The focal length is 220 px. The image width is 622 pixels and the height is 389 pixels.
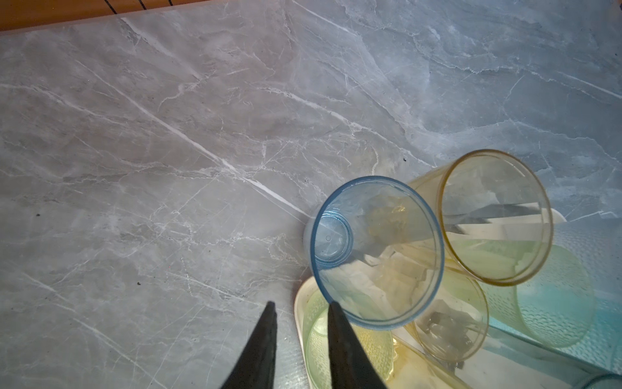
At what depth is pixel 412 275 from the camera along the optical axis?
144 millimetres

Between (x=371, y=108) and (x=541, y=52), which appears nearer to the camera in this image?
(x=371, y=108)

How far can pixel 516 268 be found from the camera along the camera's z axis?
14.5cm

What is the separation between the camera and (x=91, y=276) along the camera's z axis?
0.761 ft

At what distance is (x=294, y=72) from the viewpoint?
0.961ft

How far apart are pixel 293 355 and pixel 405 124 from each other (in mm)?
304

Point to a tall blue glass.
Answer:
(375,250)

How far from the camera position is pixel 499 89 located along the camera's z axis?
0.329 metres

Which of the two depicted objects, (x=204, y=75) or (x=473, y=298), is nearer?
(x=473, y=298)

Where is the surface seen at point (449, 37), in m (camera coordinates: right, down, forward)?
(0.223, -0.217, 0.331)

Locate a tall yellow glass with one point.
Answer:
(495, 216)

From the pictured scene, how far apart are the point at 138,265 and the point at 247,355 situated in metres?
0.239

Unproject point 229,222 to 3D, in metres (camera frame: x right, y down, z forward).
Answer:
(-0.086, 0.035, 0.257)

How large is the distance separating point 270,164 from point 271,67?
12.4cm

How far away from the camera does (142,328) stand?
0.231 metres

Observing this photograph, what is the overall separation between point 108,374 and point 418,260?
315 mm

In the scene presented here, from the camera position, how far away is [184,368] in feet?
0.757

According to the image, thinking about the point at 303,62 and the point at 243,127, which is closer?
the point at 243,127

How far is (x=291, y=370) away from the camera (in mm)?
242
